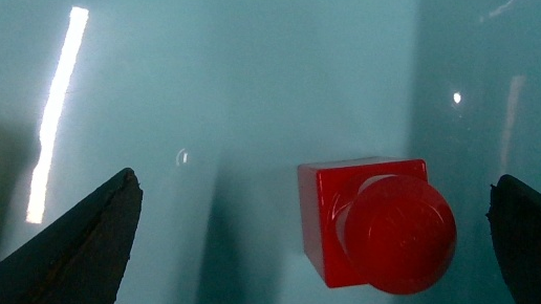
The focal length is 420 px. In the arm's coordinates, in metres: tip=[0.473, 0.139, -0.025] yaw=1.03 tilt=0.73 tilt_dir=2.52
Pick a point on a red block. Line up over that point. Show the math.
Red block: at (375, 220)
Spot straight below the gripper: (298, 193)
Gap right in the picture ≈ 0.013 m
Gap up in the picture ≈ -0.005 m
Picture right, in the arm's axes = (cos(yaw), sin(yaw)) = (cos(1.03), sin(1.03)) = (0.515, 0.857)
Picture up, in the arm's axes = (-sin(yaw), cos(yaw)) = (-0.857, 0.515)
Move = gap right × picture right + gap up × picture up = 0.013 × (0.515, 0.857) + (-0.005) × (-0.857, 0.515) = (0.011, 0.009) m
Target = tip + move = (0.473, 0.139) + (0.011, 0.009) = (0.484, 0.148) m
Length of the move = √(0.011² + 0.009²) = 0.014 m
Lined up before the move (within 0.02 m)? 0.014 < 0.02, so yes
